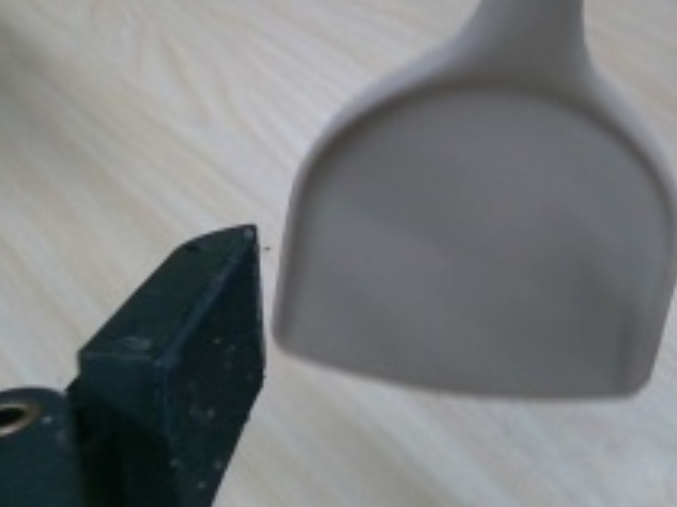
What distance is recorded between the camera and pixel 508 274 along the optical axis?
14.9 cm

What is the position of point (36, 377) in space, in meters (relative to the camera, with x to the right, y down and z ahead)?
(-0.119, 0.049, 0.296)

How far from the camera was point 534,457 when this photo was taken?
0.26 m

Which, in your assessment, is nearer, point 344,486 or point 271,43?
point 344,486

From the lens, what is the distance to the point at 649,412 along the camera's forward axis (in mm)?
265

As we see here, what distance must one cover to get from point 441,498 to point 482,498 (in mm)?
15

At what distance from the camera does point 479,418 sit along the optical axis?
0.885 ft

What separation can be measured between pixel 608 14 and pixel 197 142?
0.23 m

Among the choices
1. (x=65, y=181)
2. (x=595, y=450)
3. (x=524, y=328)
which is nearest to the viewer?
(x=524, y=328)

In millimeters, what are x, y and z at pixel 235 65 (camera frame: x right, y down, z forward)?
(-53, -99, 374)

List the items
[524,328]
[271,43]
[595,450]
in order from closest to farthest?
[524,328], [595,450], [271,43]

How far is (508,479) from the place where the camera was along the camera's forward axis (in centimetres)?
25.8

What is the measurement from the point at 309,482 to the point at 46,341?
126 millimetres

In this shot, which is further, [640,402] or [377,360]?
[640,402]

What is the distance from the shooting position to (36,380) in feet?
0.97

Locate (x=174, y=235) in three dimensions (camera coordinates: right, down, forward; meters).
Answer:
(-0.072, -0.008, 0.324)

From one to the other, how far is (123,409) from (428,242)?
0.289ft

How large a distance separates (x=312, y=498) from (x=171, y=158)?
0.574 ft

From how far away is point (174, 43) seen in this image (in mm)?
385

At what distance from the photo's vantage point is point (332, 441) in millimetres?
271

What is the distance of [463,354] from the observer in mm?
158
